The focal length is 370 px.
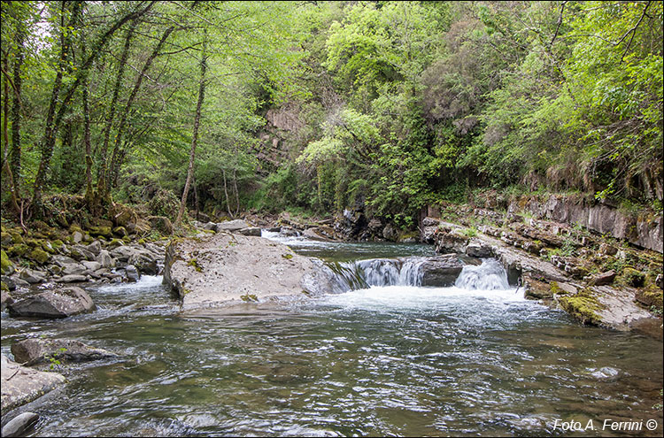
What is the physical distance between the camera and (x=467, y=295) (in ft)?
30.8

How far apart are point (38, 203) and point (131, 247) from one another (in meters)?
2.63

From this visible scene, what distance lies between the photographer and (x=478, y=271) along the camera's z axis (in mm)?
10664

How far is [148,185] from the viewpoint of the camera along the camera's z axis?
2877 cm

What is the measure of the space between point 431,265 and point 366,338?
18.8ft

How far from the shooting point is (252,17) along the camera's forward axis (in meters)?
10.5

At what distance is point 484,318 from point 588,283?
3181 mm

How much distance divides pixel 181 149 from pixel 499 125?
13720mm

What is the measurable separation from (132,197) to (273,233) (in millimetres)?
8255

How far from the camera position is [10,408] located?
3.23m

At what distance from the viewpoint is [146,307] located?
7156 mm

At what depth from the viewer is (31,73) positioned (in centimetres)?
789

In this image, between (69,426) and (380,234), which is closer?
(69,426)

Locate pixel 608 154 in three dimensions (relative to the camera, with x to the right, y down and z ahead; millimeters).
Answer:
(6165, -1440, 8180)

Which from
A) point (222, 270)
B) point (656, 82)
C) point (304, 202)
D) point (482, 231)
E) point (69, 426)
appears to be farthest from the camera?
point (304, 202)

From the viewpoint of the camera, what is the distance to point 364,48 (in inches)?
911

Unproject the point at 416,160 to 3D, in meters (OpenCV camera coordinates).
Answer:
(4.59, -3.17, 19.92)

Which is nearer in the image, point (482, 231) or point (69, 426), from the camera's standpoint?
point (69, 426)

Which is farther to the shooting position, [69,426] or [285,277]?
[285,277]

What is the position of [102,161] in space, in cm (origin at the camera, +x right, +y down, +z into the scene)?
(-769, -193, 1229)

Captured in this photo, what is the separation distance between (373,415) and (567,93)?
9755mm

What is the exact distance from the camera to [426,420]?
335 cm

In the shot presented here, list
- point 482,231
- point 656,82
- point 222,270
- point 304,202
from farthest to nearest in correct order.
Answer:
point 304,202
point 482,231
point 222,270
point 656,82
